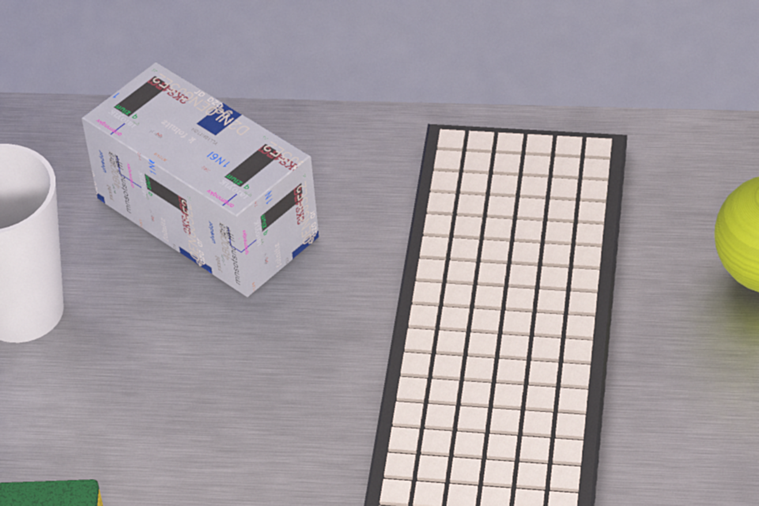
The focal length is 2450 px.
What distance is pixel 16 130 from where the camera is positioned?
1634mm

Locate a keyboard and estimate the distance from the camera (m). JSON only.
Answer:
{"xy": [502, 322], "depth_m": 1.479}

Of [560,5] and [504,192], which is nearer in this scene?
[504,192]

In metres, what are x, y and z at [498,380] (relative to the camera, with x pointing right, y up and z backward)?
(0.070, -0.075, -1.446)

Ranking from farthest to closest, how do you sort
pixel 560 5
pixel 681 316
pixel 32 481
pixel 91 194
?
pixel 560 5 > pixel 91 194 > pixel 681 316 > pixel 32 481

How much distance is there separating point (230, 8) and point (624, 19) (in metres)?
0.469

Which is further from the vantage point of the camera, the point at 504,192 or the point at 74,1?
the point at 74,1

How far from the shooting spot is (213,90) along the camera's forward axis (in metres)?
2.839

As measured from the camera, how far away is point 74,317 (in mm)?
1518

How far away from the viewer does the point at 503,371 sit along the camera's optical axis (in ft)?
4.754

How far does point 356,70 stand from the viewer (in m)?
2.849

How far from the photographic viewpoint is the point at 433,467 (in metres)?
1.404

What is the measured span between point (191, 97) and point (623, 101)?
131.6 centimetres

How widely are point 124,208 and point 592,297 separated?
1.012 ft

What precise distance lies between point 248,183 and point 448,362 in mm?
164

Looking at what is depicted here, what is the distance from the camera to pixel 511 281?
4.912 ft

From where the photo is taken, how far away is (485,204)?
1547 millimetres

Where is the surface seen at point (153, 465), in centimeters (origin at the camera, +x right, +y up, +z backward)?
(-13.2, -12.4, -143.7)
